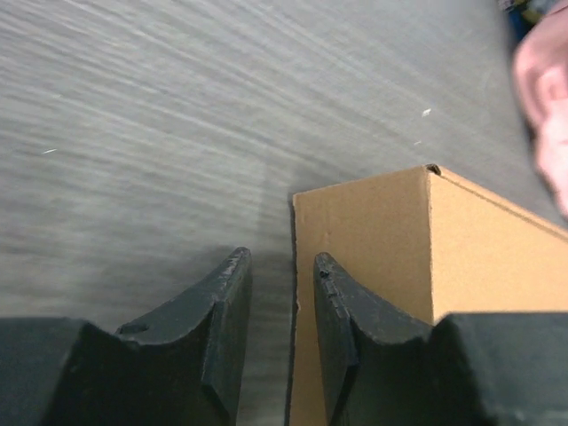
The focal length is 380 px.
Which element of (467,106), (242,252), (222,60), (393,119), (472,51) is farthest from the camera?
(472,51)

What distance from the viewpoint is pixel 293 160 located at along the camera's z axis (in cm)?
18.2

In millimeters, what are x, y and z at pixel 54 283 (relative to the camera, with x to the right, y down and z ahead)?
(-71, 22, 118)

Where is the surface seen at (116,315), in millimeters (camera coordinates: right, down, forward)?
(-55, 34, 126)

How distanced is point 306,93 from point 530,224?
0.124 meters

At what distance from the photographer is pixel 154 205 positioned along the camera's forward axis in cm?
14.1

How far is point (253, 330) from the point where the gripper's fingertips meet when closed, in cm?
3.0

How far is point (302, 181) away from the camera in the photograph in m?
0.183

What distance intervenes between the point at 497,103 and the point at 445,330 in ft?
1.152

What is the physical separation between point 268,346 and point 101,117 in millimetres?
107

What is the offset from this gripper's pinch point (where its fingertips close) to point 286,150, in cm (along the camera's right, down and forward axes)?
(0.2, -4.8, 3.2)

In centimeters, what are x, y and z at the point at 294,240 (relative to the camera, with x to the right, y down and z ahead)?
(0.5, 1.2, 17.3)

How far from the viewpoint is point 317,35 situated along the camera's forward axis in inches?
8.34

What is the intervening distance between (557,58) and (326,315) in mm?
363

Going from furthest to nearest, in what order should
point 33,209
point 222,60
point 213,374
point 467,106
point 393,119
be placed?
1. point 467,106
2. point 393,119
3. point 222,60
4. point 33,209
5. point 213,374

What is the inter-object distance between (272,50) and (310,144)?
50 millimetres

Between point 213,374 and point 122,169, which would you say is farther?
point 122,169

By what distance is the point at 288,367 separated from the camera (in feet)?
0.516

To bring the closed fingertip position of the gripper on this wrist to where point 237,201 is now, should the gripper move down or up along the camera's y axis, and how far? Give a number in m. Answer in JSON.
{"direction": "up", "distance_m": 0.023}

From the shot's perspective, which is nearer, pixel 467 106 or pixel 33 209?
pixel 33 209

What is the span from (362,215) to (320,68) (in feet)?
0.344

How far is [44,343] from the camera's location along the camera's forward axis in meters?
0.033

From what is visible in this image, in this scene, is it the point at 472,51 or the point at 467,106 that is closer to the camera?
the point at 467,106

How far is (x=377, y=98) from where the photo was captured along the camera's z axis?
23.1 centimetres

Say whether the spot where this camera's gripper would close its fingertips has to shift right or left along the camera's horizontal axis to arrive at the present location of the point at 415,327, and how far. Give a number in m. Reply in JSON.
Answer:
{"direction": "right", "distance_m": 0.027}

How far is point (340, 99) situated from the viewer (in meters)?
0.211

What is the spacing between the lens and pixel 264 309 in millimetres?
157
